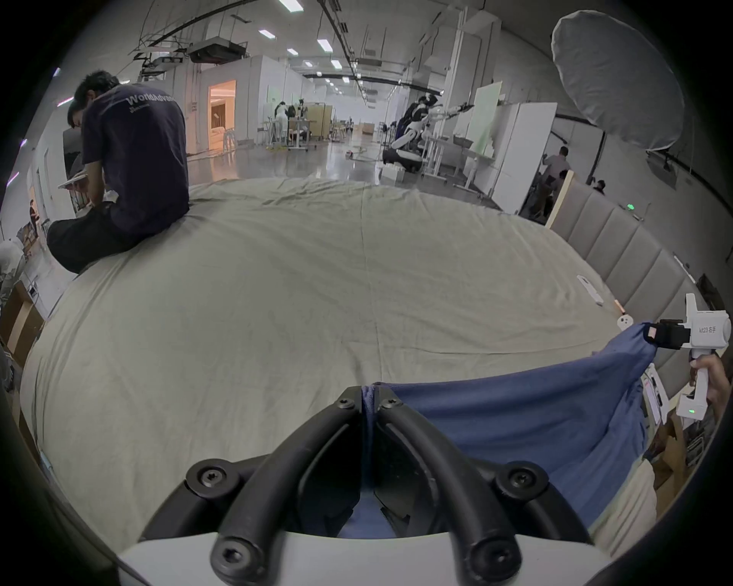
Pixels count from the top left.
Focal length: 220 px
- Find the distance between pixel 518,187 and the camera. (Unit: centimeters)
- It's about 222.5 centimeters away.
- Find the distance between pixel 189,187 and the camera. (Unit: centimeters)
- It's about 69.8 centimeters away.
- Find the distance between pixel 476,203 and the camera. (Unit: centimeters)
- It's about 280.7 centimeters away.
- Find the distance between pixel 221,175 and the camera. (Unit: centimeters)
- It's about 267.6 centimeters away.
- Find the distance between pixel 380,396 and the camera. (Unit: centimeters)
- It's about 9.3 centimeters away.
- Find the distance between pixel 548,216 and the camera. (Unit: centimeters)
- It's about 285.0 centimeters away.
